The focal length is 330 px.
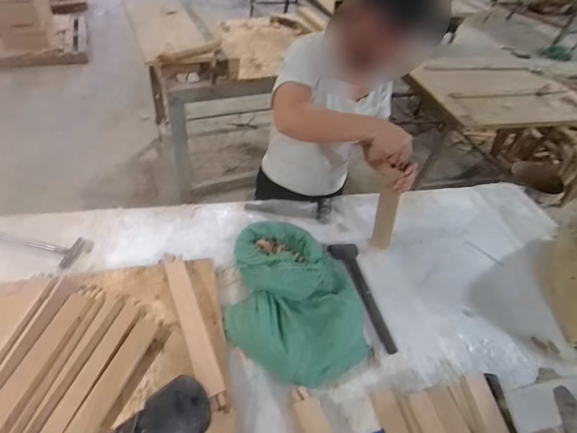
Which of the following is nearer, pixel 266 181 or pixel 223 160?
pixel 266 181

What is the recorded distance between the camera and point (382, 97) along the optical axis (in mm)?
1054

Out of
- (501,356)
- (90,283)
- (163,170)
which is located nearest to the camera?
(90,283)

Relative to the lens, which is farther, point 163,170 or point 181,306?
point 163,170

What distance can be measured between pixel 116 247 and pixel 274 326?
0.53 meters

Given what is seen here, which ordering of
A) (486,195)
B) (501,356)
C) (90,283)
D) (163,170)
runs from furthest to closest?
(163,170), (486,195), (501,356), (90,283)

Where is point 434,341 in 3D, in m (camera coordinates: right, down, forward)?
(0.378, 0.328, 0.928)

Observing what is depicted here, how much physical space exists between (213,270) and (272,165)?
1.415 feet

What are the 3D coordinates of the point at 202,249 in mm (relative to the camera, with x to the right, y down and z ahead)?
(-265, 100, 985)

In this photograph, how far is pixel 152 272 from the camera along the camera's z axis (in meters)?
0.85

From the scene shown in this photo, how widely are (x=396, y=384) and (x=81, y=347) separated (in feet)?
2.36

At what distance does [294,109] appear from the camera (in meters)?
0.78

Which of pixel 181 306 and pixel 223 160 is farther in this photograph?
pixel 223 160

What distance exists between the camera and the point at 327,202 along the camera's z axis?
1.16 metres

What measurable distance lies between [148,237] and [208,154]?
5.140 feet

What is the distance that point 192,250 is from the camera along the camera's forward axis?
977mm

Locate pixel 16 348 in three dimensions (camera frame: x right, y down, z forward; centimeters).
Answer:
(-55.0, 26.8, 61.4)

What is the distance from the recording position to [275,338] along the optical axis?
0.73 meters

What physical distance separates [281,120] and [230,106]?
2.09 m

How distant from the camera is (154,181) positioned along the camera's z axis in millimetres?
2232

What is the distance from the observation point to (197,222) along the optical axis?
3.430 ft

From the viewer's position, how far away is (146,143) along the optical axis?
2423mm

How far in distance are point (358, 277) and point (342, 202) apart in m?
0.35
